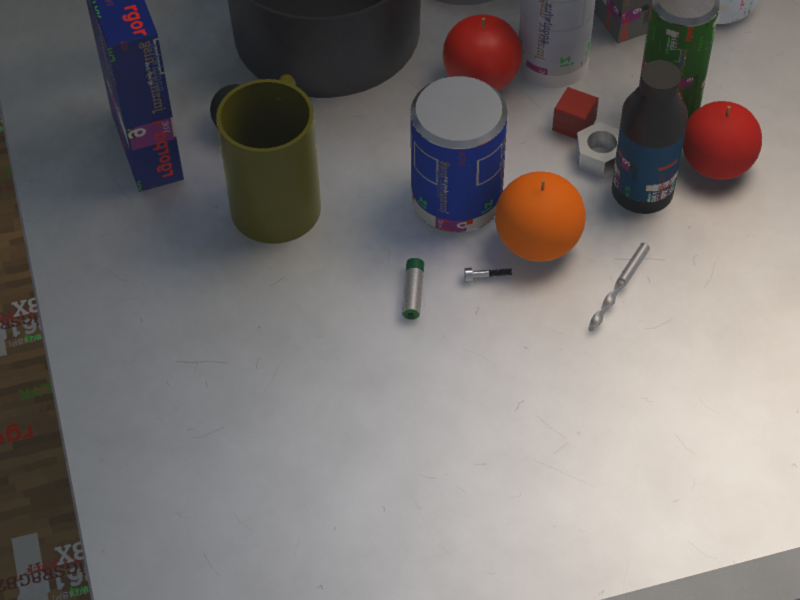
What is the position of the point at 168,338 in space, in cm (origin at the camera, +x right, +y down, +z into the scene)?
(-17.8, 3.0, 129.4)

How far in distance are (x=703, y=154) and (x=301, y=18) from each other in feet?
1.120

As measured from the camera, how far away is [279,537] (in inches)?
46.94

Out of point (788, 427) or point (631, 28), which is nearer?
point (788, 427)

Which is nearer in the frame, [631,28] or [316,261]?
[316,261]

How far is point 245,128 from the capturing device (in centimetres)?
133.2

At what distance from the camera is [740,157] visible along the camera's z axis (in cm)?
134.1

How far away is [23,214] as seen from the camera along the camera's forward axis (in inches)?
53.88

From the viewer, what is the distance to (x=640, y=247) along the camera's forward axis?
1.330m

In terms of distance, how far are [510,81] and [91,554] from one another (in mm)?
533

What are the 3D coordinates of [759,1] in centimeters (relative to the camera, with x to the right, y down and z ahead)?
(32.0, -26.6, 150.1)

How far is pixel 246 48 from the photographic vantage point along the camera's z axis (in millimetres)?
1437

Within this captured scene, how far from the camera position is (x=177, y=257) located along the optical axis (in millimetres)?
1341

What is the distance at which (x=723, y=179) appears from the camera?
53.76 inches

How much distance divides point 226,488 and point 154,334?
15.0 cm

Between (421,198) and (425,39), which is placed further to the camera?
(425,39)

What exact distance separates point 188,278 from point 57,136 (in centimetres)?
19.3
